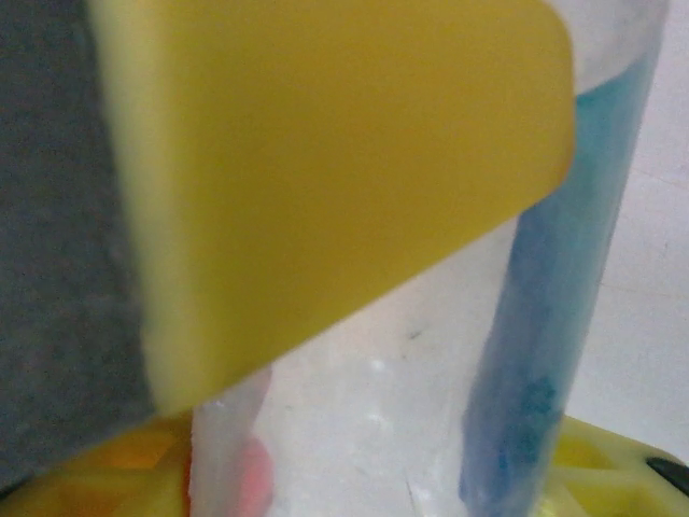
If I'm looking through this camera, how far away is the spot at column 568, row 427?
I'd estimate 73mm.
Along the viewing direction, how far away is the spot at column 632, row 335?
The camera is 155mm from the spot at column 632, row 335.
is the spot at column 632, row 354 closer than 260mm to the camera
Yes
The spot at column 685, row 290 and the spot at column 641, row 60: which of them is farther from the lens?
The spot at column 641, row 60 is the more distant one.
Depth-wise, the spot at column 173, row 467 or the spot at column 623, row 313: which comes first?
Should be the spot at column 173, row 467.
How distant is the spot at column 641, row 60 from the spot at column 623, row 313?
104mm
